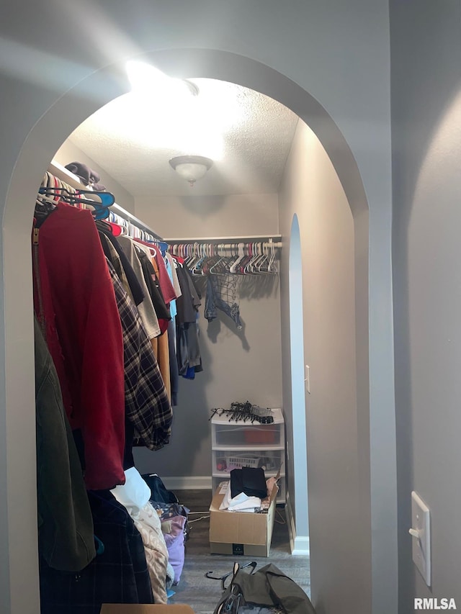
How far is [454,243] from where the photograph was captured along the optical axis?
58 cm

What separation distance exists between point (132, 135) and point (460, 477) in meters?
2.12

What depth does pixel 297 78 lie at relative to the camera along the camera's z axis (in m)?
0.81

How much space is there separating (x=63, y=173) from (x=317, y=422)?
4.53ft

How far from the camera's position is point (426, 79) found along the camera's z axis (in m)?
0.65

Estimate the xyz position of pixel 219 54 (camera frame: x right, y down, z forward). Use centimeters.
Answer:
(-2, -53, 81)

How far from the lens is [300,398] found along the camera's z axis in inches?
98.2

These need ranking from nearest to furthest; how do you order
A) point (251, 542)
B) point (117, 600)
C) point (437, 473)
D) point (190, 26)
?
1. point (437, 473)
2. point (190, 26)
3. point (117, 600)
4. point (251, 542)

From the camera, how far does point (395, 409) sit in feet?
2.68

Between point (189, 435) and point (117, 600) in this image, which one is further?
point (189, 435)

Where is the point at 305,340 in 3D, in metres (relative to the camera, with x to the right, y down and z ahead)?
(0.37, 0.16, 1.93)

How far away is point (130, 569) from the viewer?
4.87 feet

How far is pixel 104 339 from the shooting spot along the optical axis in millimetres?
1136

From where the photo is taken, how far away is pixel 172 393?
2.20 metres

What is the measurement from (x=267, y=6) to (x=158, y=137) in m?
1.47

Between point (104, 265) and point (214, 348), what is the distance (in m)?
2.22

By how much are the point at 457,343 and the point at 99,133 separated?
6.78 ft

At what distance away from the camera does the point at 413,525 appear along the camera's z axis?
0.73 meters

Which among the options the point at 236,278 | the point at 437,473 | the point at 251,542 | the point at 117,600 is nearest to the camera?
the point at 437,473

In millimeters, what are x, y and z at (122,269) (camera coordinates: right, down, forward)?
(-402, -139, 1450)

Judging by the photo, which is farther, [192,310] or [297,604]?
[192,310]

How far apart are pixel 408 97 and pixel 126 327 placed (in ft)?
3.24

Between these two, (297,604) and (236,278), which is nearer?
(297,604)
